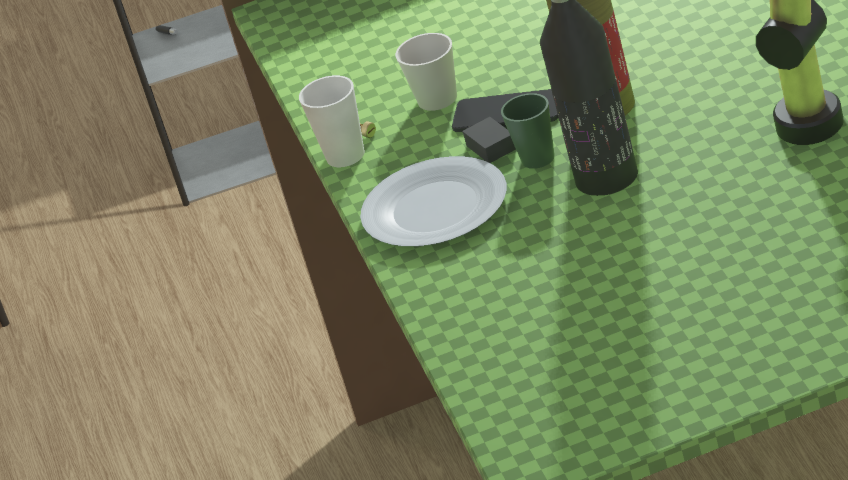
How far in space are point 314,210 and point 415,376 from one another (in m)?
0.400

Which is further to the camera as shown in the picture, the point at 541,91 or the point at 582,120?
the point at 541,91

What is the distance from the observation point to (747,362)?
3.912 m

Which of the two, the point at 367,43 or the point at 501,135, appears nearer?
the point at 501,135

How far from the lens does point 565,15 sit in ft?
13.589

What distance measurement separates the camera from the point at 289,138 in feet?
16.682

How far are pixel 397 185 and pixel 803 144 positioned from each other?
572 mm

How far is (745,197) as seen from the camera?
4197 mm

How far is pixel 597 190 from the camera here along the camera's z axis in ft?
14.031

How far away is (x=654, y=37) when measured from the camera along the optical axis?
4574mm

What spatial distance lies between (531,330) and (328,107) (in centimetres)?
53.7

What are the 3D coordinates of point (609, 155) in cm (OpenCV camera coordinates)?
(25.1, -11.4, 424.4)

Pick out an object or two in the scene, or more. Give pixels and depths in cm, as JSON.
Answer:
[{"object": "cup", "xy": [429, 69], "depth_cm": 450.2}]

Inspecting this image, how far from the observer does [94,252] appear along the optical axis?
6.053 meters

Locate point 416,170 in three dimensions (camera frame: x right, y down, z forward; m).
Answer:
(-0.011, -0.098, 4.416)

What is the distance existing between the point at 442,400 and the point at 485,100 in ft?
2.156

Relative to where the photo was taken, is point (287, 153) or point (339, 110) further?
point (287, 153)

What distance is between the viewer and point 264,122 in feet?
16.588
